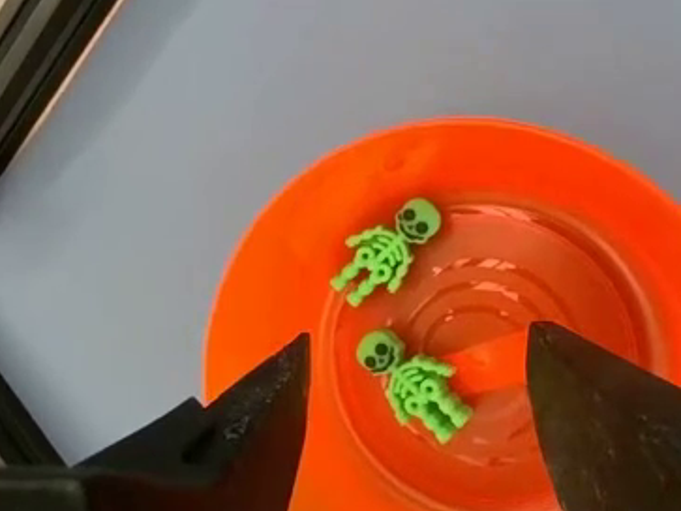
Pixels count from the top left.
### What's the distance to point (612, 77) from the camera position?
15 cm

### If I'm looking through this camera, how far away is point (152, 181)?
21 cm

### Point (635, 177) or point (449, 222): which one is farther away from the camera?
point (449, 222)

